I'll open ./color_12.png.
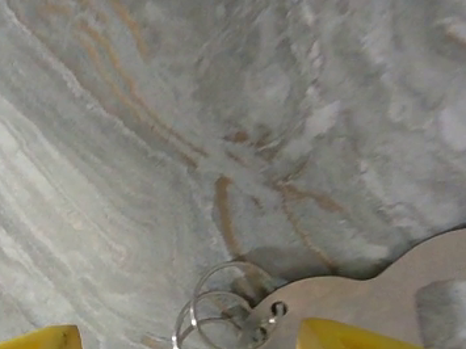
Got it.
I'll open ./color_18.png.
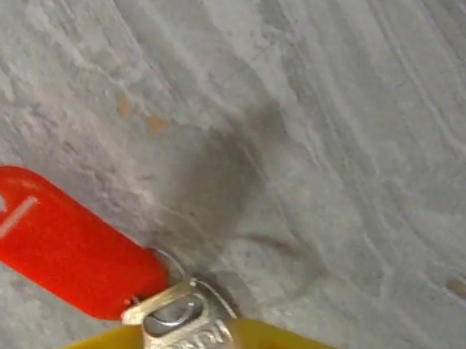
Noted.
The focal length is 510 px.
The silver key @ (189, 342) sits 11.6 cm from the camera.
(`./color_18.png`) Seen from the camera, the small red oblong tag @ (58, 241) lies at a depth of 10.0 cm.
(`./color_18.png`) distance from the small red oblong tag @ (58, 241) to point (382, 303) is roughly 6.6 cm
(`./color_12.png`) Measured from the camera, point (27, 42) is 11.5 cm away.
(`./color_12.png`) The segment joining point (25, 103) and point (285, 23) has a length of 6.4 cm.
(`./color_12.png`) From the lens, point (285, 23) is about 11.4 cm away.
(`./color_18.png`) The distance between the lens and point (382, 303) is 10.7 cm.
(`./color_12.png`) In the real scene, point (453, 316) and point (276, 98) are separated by 7.1 cm, point to point.
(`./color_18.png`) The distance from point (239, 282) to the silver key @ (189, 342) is 1.9 cm.
